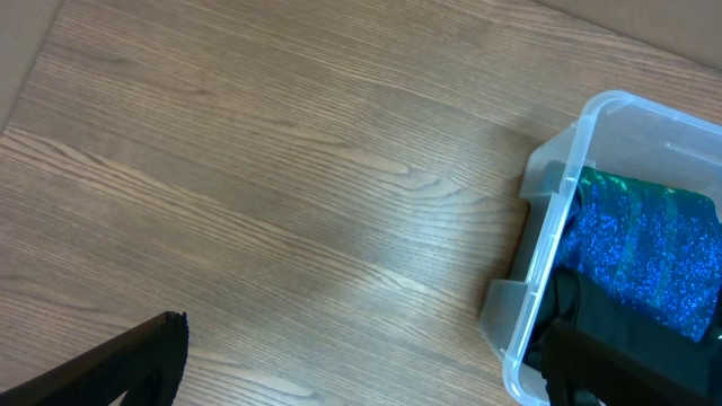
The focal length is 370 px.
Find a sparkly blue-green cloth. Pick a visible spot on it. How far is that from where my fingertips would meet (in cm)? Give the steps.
Where the fingertips would meet: pixel (359, 334), depth ≈ 9.5 cm
Sparkly blue-green cloth: pixel (640, 241), depth ≈ 37.7 cm
Forward = object depth − fingertip depth = 37.7 − 9.5 = 28.2 cm
Right of the fingertips ≈ 28.8 cm
Down from the fingertips ≈ 0.5 cm
Straight-line distance = √(forward² + right² + down²) = √(28.2² + 28.8² + 0.5²) = 40.3 cm
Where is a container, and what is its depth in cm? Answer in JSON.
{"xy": [633, 139], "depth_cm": 35.6}
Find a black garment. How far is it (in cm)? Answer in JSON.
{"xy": [578, 303], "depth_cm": 33.6}
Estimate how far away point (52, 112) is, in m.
0.44
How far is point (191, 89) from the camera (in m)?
0.44
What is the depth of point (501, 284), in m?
0.39
